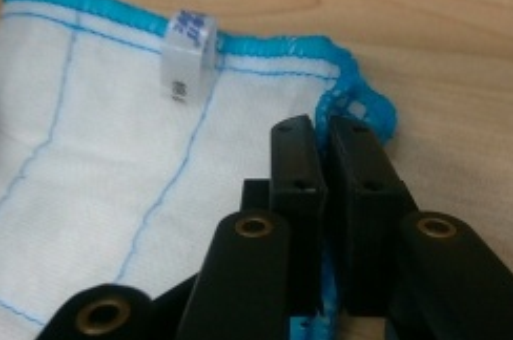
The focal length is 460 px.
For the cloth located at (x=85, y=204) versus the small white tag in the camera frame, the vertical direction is down.
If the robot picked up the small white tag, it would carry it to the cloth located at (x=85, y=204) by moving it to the left in the frame.
